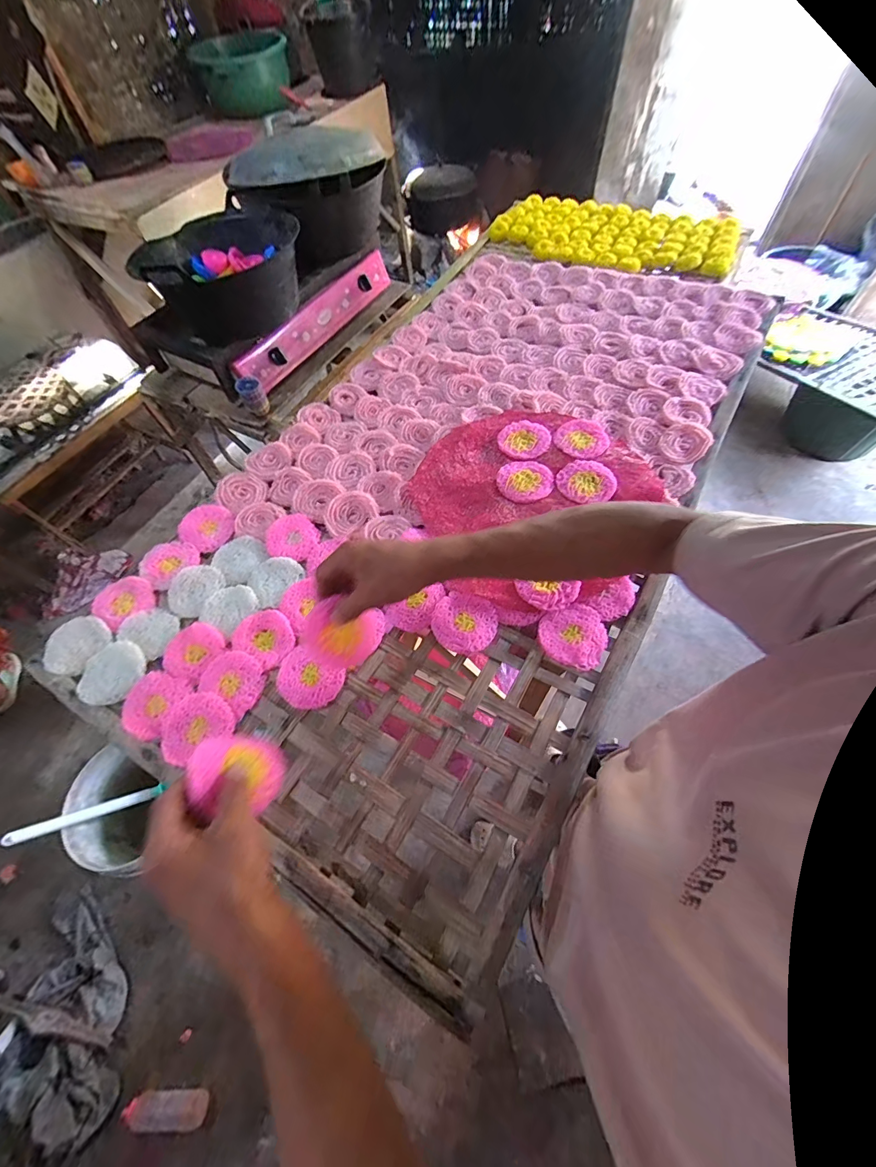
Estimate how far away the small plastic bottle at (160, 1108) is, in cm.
98.5
